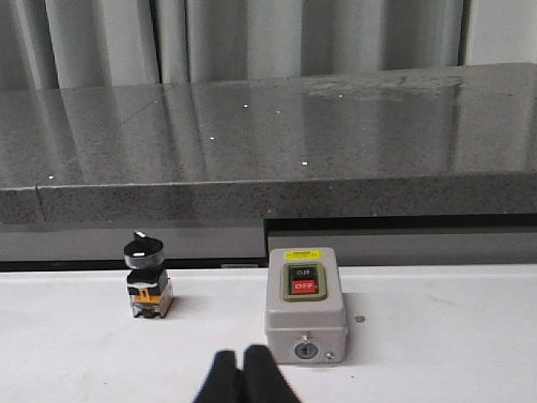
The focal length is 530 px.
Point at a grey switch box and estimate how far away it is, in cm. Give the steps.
Location: (306, 320)
Opposite edges: (267, 307), (344, 304)
Size in pixels = sqrt((344 - 267)**2 + (307 - 304)**2) = 77 px
Physical size ~ 5.5 cm
Distance from the camera = focal length * physical size / size in pixels = 530 * 5.5 / 77 = 37.9 cm
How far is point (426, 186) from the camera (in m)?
0.469
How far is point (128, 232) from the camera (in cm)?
54.2
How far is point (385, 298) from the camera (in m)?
0.468
